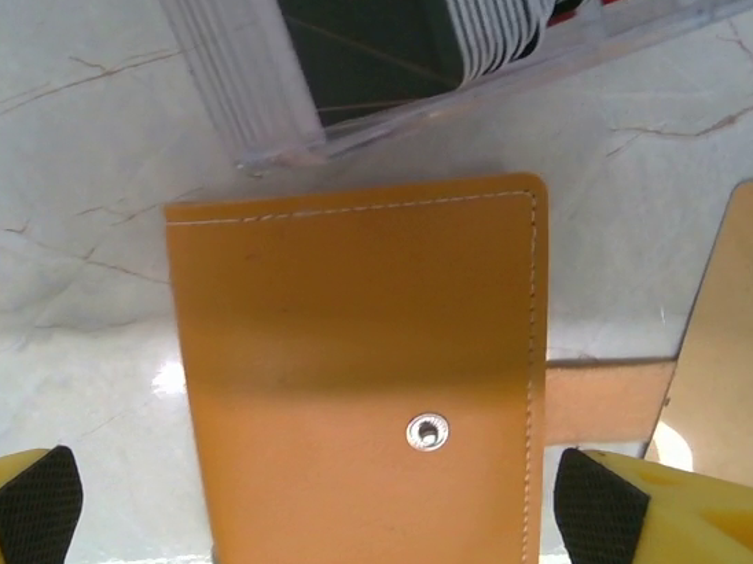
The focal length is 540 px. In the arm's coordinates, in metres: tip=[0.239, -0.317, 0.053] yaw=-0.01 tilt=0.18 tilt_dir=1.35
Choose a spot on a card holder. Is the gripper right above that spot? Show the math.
Card holder: at (364, 327)
Where the gripper would land: (312, 413)
Error right in the picture ≈ 0.010 m
Error up in the picture ≈ 0.019 m
Picture right, in the arm's axes = (cos(yaw), sin(yaw)) = (cos(-0.01), sin(-0.01)) = (1.000, -0.010)
Picture up, in the arm's axes = (-sin(yaw), cos(yaw)) = (0.010, 1.000)
Move = error right × picture right + error up × picture up = 0.010 × (1.000, -0.010) + 0.019 × (0.010, 1.000) = (0.010, 0.019) m
Goal = tip + move = (0.239, -0.317) + (0.010, 0.019) = (0.249, -0.298) m
Distance to move = √(0.010² + 0.019²) = 0.021 m
Lined up (within 0.02 m)? 0.021 ≥ 0.02, so no
